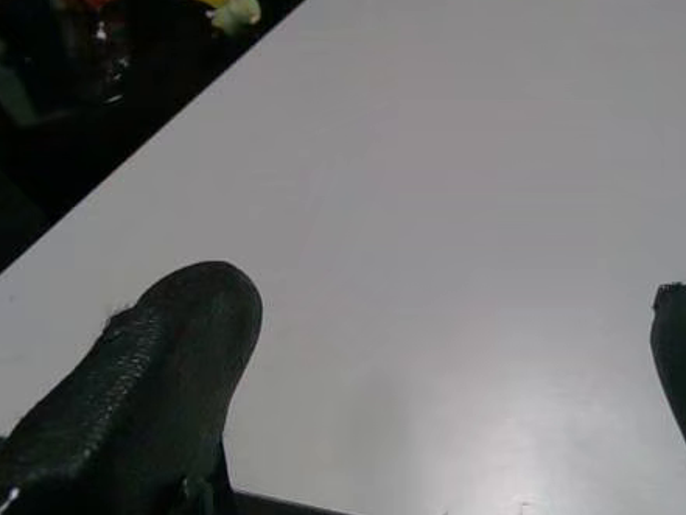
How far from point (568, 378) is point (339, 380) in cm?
8.1

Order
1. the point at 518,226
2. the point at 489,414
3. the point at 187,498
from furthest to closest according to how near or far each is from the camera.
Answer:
the point at 518,226, the point at 489,414, the point at 187,498

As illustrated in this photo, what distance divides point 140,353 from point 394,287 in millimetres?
198

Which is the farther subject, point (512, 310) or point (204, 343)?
point (512, 310)

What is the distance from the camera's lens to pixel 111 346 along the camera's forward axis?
0.073 m

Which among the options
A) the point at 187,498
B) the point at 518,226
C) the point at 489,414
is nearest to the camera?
the point at 187,498

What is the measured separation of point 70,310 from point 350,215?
0.427ft

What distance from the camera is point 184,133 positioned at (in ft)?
1.320

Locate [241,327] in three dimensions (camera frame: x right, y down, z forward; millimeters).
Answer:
(-15, 11, 99)

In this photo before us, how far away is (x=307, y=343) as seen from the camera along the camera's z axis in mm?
249

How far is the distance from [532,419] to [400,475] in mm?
47

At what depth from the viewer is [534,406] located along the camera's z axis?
0.683 feet

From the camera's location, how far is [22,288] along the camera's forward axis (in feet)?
0.989

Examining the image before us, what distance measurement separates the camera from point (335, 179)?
33.5cm

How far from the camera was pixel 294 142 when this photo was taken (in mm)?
373

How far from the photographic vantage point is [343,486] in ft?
0.657

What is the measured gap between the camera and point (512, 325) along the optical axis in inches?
9.32

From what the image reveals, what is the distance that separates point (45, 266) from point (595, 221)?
257 millimetres

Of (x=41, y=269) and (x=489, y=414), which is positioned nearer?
(x=489, y=414)

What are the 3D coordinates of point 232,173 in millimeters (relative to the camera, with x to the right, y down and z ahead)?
(-60, -46, 355)

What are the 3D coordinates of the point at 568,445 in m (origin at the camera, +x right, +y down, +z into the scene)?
(0.071, 0.059, 0.195)

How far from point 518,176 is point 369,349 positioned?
0.423 feet

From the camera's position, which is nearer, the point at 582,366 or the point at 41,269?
the point at 582,366
